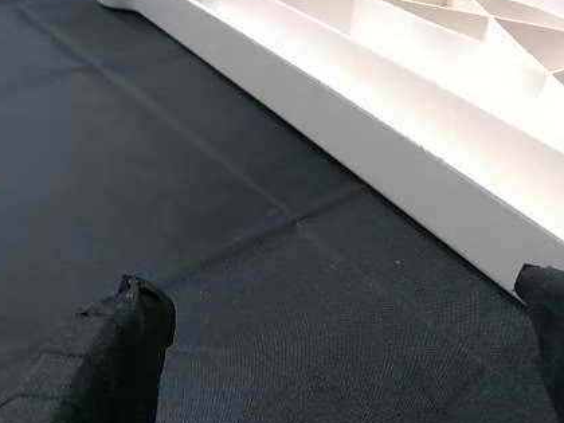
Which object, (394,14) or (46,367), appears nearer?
(46,367)

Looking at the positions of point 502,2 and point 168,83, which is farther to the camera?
point 502,2

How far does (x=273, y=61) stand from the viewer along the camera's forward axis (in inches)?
11.02

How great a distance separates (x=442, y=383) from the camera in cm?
16.3

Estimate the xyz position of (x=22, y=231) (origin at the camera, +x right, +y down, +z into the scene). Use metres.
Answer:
(-0.100, 0.008, 0.216)

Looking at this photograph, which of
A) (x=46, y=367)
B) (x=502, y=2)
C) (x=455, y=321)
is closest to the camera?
(x=46, y=367)

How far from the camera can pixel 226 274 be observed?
0.653 ft

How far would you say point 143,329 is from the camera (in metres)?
0.088

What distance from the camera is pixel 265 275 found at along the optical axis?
0.652 ft

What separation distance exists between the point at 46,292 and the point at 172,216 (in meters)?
0.056

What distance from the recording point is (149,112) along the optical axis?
29.6cm

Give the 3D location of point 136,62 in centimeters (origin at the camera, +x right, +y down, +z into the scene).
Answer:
(-8.9, -9.1, 34.6)

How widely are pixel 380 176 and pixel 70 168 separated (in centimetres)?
13.8

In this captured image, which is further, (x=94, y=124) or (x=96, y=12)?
(x=96, y=12)

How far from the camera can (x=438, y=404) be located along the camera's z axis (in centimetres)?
15.7

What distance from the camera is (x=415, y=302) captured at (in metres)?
0.190

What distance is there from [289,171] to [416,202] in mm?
62

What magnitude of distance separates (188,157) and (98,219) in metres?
0.056

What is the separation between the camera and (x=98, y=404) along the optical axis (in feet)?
0.231

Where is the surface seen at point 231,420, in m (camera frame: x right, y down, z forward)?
(-0.014, 0.059, 0.152)

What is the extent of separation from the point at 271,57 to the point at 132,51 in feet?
0.403

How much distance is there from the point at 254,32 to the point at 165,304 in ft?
0.952

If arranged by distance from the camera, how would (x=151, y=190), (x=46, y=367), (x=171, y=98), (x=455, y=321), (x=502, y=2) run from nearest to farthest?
(x=46, y=367) < (x=455, y=321) < (x=151, y=190) < (x=171, y=98) < (x=502, y=2)
